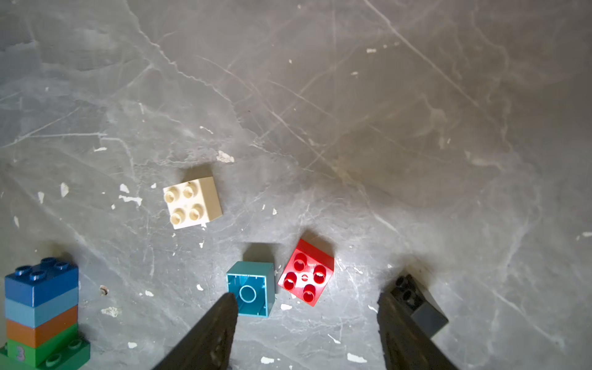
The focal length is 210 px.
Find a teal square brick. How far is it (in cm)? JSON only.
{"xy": [249, 276], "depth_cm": 16.9}
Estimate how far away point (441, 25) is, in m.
0.14
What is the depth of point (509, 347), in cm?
15.8
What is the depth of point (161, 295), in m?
0.20
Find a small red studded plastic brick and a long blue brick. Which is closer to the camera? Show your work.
Small red studded plastic brick: pixel (307, 274), depth ≈ 15.5 cm
Long blue brick: pixel (56, 283), depth ≈ 18.9 cm
Comparison: 15.5 < 18.9
Answer: small red studded plastic brick
